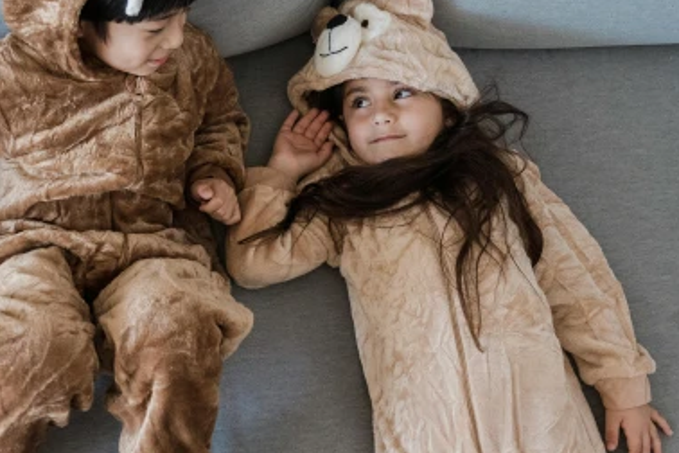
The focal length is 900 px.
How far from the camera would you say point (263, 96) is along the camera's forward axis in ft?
4.73

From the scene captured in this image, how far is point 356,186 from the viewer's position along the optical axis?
1312 mm

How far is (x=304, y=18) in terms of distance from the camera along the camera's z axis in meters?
1.40

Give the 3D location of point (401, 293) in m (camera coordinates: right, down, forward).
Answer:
(0.09, 0.09, 1.27)

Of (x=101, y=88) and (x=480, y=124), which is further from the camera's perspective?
(x=480, y=124)

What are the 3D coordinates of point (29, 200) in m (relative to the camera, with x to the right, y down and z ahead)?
(-0.41, -0.04, 1.18)

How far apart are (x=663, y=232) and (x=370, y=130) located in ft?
1.64

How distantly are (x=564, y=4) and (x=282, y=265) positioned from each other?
608mm

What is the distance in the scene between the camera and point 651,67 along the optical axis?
1.55m

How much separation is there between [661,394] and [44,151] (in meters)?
0.94

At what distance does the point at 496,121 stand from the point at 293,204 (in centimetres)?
35

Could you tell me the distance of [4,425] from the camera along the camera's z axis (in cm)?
109

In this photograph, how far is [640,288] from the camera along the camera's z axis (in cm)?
141

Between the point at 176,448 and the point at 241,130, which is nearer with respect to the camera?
the point at 176,448

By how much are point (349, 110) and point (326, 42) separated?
11cm

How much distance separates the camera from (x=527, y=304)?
1280mm

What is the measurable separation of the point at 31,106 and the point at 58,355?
315 millimetres

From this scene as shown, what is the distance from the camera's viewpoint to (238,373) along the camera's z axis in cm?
127

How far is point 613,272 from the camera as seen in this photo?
1.41 metres

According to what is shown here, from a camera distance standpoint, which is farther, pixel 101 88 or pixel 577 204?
pixel 577 204

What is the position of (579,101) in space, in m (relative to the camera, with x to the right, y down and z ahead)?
(0.40, -0.21, 1.51)
